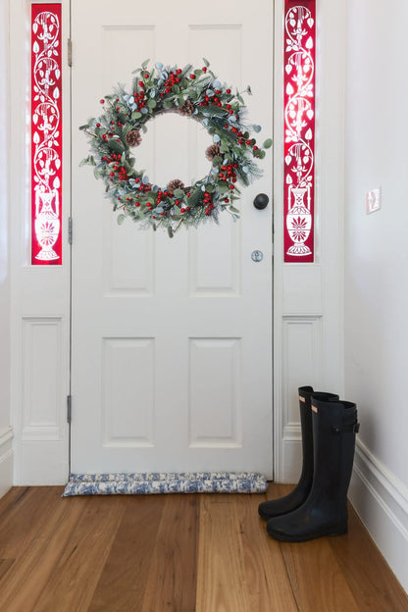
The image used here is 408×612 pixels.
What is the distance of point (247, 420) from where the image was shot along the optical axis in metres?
1.89

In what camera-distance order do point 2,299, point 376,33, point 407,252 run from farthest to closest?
point 2,299 → point 376,33 → point 407,252

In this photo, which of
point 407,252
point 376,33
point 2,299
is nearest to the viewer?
point 407,252

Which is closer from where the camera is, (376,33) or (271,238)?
(376,33)

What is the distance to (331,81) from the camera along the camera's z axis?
1.86 metres

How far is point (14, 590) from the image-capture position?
1.19 metres

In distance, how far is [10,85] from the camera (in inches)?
74.0

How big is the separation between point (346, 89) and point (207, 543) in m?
1.74

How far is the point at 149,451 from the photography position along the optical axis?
1.90m

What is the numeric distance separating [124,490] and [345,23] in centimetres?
204

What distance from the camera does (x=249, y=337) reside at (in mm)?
1896

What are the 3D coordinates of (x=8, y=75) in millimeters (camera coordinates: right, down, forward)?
(-791, -934, 1867)

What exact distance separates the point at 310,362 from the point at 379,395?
436 millimetres

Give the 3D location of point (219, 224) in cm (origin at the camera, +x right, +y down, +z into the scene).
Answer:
(6, -34, 189)

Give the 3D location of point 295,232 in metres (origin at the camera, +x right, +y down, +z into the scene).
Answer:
(0.38, -0.30, 1.91)

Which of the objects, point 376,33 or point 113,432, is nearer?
point 376,33

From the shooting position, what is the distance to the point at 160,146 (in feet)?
6.17

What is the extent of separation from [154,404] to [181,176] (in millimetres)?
942

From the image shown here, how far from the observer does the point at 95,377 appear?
1901 millimetres

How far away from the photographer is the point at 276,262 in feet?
6.21

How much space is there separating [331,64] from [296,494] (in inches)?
65.3

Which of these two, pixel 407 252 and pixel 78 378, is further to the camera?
pixel 78 378

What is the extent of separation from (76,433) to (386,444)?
1195 millimetres
